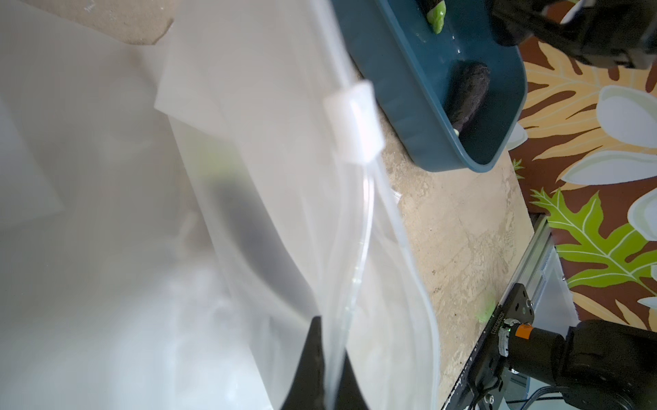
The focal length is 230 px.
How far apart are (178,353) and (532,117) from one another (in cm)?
64.8

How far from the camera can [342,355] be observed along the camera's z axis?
0.072m

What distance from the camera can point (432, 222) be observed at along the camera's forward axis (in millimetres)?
307

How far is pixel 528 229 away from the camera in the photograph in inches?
18.27

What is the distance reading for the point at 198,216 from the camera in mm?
165

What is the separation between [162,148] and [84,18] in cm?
8.6

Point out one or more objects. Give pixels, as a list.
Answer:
- zip-top bag [284,212]

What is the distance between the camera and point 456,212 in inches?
13.37

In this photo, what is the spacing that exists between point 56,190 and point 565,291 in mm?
820

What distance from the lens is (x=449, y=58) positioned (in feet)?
1.184

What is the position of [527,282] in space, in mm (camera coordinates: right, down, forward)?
(375, 142, 429)

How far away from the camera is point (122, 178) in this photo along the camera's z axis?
0.479ft

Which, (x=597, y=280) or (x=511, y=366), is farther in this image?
(x=597, y=280)

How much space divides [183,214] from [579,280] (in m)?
0.766

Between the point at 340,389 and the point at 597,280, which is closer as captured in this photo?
the point at 340,389

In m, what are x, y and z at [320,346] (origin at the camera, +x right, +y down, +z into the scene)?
(-0.002, 0.045, 0.077)

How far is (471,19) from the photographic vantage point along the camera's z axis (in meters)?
0.338

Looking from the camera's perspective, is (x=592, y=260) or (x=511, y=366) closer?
(x=511, y=366)
